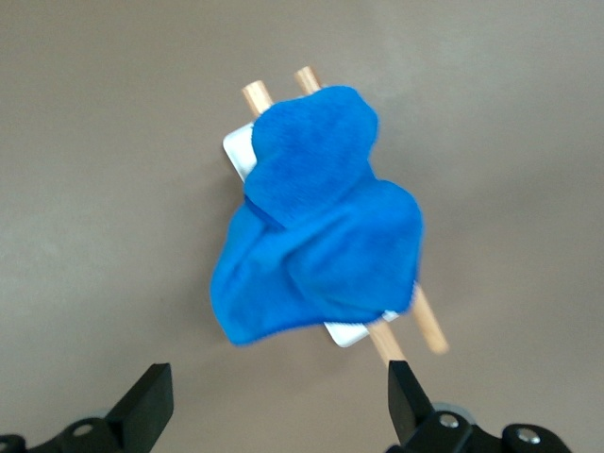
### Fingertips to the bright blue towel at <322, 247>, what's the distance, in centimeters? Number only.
8.5

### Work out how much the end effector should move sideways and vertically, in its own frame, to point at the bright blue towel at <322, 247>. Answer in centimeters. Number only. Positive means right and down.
2.1, -4.6

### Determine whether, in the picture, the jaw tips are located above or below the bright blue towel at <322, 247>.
below

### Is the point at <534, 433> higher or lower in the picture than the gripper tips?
lower

